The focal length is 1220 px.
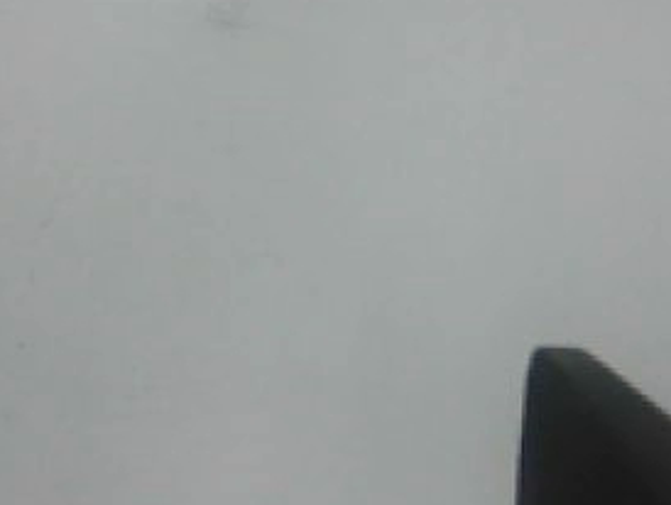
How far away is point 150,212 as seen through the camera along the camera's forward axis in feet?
1.428

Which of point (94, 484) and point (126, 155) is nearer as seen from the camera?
point (94, 484)

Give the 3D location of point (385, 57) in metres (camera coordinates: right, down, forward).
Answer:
(0.020, -0.078, 0.491)

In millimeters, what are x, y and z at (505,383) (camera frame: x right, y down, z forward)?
(54, 41, 411)

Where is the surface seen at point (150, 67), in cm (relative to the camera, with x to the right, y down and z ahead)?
(-7.3, -7.3, 47.6)

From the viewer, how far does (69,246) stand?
42.4 cm

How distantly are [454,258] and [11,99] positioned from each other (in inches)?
7.00

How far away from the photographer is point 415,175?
45.7 cm

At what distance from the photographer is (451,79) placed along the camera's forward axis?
0.488 meters

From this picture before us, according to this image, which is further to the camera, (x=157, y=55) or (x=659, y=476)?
(x=157, y=55)

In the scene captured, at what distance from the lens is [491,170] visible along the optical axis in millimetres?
462

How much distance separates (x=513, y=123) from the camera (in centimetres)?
47.7

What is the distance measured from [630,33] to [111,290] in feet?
0.801

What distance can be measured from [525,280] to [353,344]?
0.067 metres

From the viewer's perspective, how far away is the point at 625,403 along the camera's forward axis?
0.364ft

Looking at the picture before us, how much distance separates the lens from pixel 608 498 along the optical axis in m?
0.106

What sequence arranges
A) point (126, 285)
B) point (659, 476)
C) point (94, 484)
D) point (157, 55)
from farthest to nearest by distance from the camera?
1. point (157, 55)
2. point (126, 285)
3. point (94, 484)
4. point (659, 476)

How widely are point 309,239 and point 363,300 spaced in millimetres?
30

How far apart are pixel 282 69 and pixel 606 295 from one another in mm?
149

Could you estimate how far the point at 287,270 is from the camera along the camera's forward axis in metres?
0.427

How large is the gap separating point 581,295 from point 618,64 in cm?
11.6

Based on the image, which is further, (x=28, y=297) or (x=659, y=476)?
(x=28, y=297)

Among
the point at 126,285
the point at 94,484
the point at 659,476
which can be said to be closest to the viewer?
the point at 659,476
